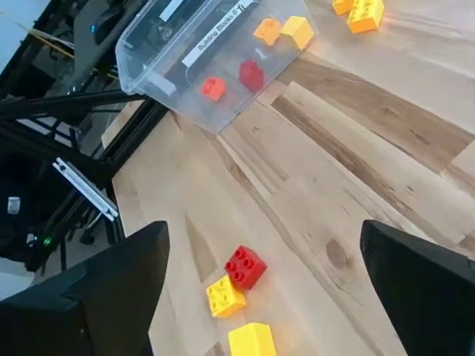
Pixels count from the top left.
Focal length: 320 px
Seen in this image, does the gripper lie right or left of the yellow cube near 297,30?

Left

Are the jaws located right of the white label strip near 227,18 in this frame?

Yes

